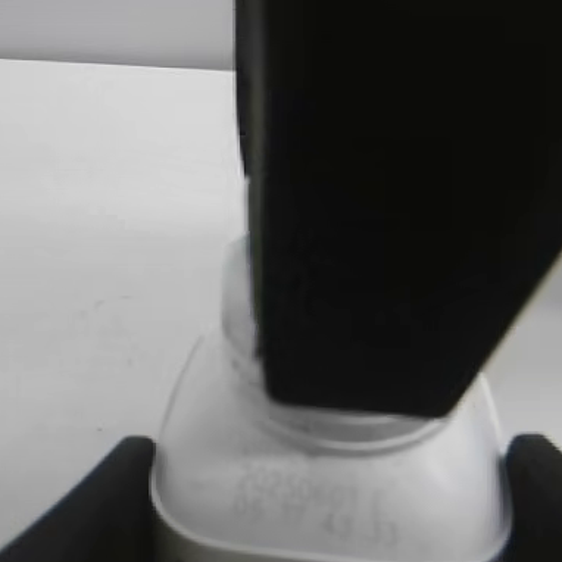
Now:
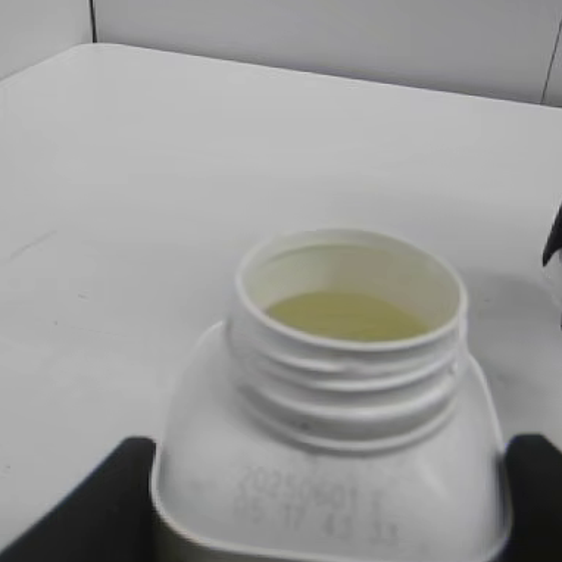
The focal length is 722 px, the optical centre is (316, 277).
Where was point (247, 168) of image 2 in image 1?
out of view
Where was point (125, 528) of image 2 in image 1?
on the gripper
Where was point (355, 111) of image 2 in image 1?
[98, 99]
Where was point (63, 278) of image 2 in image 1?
out of view
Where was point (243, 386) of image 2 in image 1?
moved
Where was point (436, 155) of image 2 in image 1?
[184, 139]
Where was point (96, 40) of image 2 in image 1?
out of view
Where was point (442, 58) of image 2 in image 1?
[189, 34]
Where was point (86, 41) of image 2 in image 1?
out of view
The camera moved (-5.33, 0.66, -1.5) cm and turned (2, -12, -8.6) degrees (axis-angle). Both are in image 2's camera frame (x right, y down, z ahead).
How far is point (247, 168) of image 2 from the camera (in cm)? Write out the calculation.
In image 1: out of view, so can't triangulate
Estimated depth ~ 43.8 cm
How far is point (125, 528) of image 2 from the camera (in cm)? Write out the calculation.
In image 1: it moves with the camera, so can't triangulate
Estimated depth ~ 9.9 cm
